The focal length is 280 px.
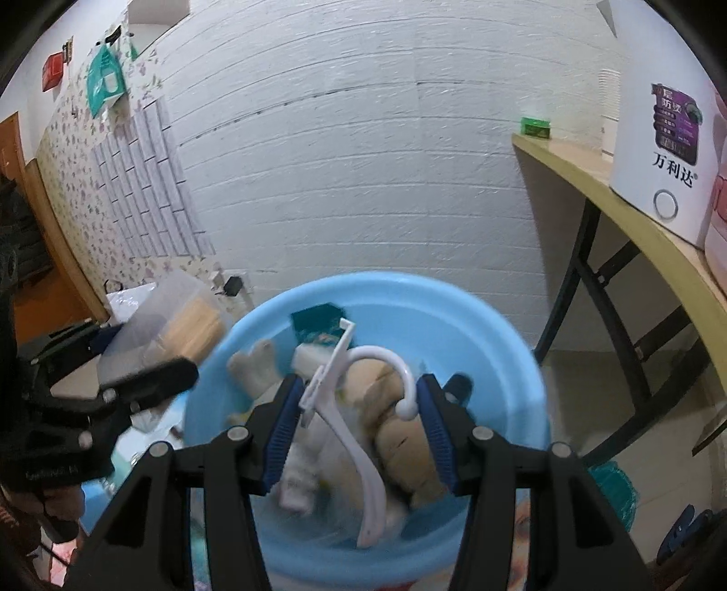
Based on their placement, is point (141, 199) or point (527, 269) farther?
point (141, 199)

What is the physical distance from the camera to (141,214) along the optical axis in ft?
2.626

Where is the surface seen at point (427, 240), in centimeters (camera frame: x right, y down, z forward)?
(16.4, -16.4, 66.0)

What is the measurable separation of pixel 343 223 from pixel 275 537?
2.186 ft

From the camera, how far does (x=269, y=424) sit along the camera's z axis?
0.080m

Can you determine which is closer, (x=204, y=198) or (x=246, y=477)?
(x=246, y=477)

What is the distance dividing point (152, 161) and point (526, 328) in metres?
1.337

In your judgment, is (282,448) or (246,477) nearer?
(246,477)

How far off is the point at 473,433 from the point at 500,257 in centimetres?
66.7

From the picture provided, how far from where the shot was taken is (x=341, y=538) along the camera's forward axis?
118 mm

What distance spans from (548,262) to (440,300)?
0.563m

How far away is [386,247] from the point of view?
70.3 cm

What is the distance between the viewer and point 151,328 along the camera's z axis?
133 millimetres

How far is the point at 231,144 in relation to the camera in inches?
22.88

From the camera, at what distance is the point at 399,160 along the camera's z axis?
1.789 ft

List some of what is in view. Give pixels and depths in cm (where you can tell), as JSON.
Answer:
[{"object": "beige soft toy", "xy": [400, 437], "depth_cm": 13.7}, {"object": "light blue basin", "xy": [391, 284], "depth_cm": 26.2}, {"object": "white plastic hanger", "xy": [350, 437]}]

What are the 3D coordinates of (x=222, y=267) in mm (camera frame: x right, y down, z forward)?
(-488, -140, 889)

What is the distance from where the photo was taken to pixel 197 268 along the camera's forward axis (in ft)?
3.032
